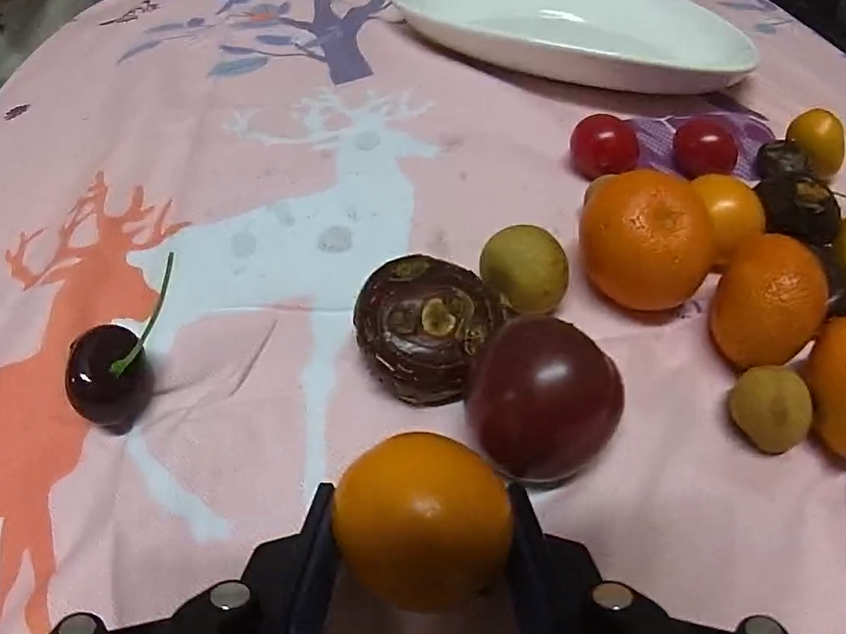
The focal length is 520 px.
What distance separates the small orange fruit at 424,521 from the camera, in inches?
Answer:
3.6 inches
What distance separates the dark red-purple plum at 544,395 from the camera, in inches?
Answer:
4.3 inches
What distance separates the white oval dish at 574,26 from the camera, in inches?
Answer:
12.2 inches
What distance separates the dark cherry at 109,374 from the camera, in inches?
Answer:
5.0 inches
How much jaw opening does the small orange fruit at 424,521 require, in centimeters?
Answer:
3.5 centimeters
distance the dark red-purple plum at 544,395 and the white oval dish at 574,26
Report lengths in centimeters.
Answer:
34.1 centimeters
